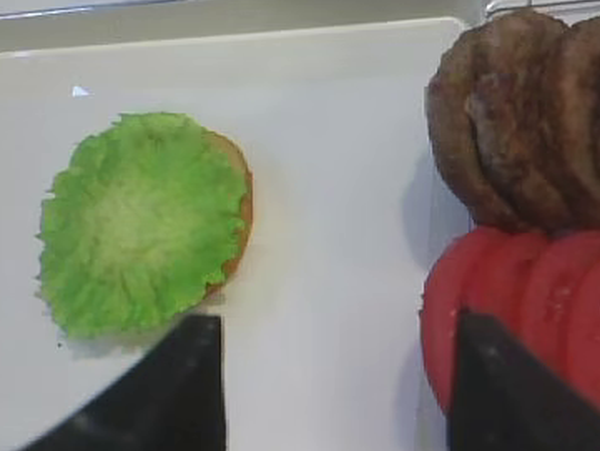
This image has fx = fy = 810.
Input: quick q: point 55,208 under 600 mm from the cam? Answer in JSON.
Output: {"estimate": true}
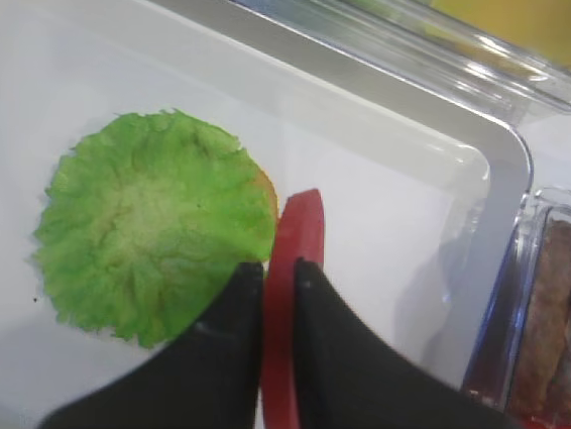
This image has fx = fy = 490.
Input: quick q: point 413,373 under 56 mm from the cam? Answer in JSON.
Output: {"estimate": false}
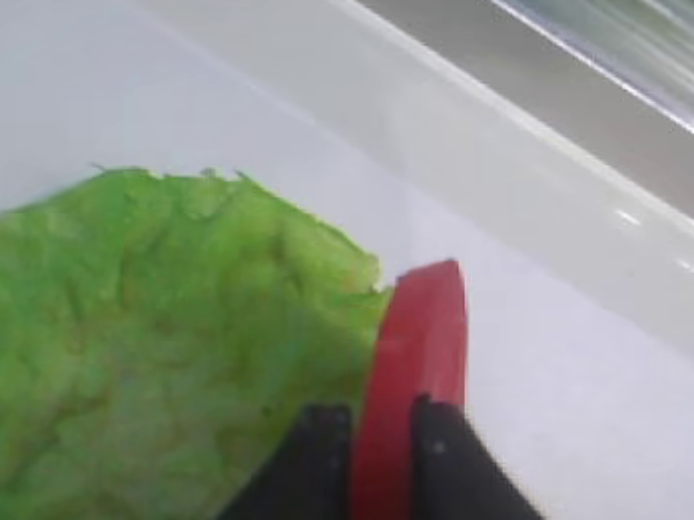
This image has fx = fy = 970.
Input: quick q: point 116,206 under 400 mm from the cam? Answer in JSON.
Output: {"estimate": true}
